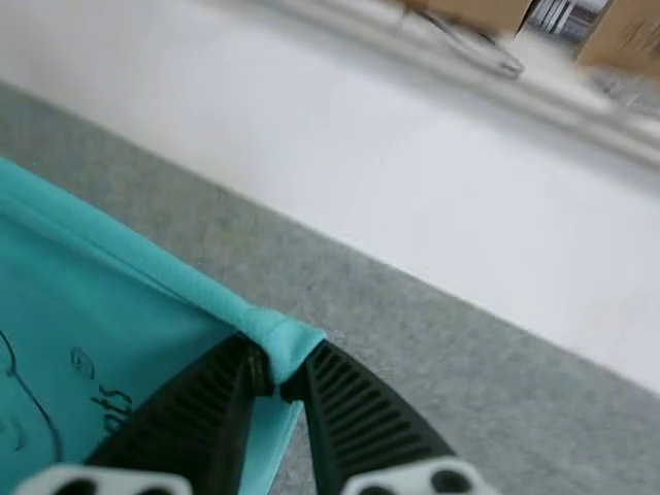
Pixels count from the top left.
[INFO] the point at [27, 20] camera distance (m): 0.568
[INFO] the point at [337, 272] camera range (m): 0.503
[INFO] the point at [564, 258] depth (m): 0.509
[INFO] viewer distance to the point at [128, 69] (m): 0.559
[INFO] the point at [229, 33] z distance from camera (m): 0.493
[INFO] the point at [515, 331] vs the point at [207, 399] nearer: point at [207, 399]
